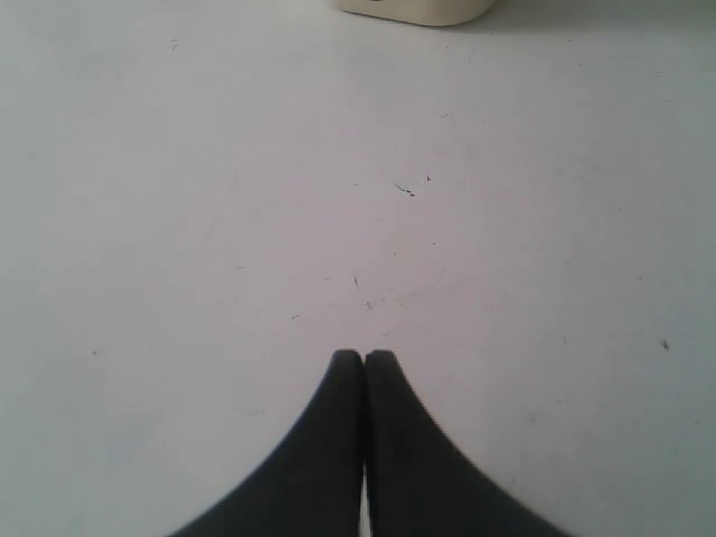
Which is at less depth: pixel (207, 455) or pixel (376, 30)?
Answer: Pixel (207, 455) is nearer.
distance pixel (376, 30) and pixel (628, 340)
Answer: I'd say 31.6 centimetres.
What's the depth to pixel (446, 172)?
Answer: Approximately 32.7 centimetres.
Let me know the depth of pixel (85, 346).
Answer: That's 26.1 centimetres.
